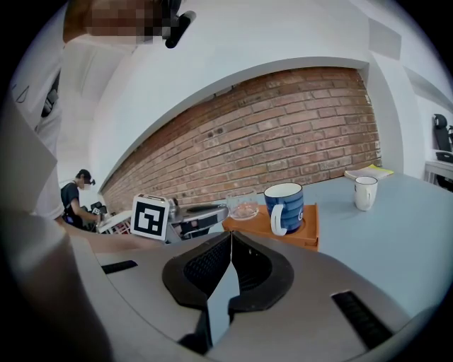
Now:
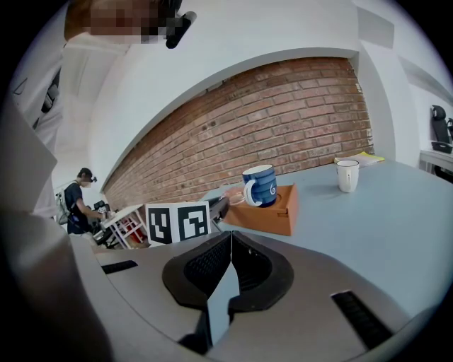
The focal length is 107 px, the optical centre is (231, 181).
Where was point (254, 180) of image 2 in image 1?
[282, 205]
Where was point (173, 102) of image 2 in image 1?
[178, 106]
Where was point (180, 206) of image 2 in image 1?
moved
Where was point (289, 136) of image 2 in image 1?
[300, 147]
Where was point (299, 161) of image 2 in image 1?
[309, 174]
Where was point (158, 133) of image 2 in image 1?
[160, 137]
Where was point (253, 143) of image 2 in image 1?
[263, 154]
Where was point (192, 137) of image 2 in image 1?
[197, 144]
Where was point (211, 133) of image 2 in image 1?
[218, 141]
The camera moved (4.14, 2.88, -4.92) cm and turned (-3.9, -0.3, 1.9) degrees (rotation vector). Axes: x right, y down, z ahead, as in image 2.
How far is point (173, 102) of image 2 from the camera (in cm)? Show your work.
Same point in image 1: (178, 106)
Lens distortion: too large to triangulate
Estimated depth: about 55.3 cm
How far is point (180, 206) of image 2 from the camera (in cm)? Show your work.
Same point in image 1: it moved, so can't triangulate
Estimated depth: about 13.1 cm
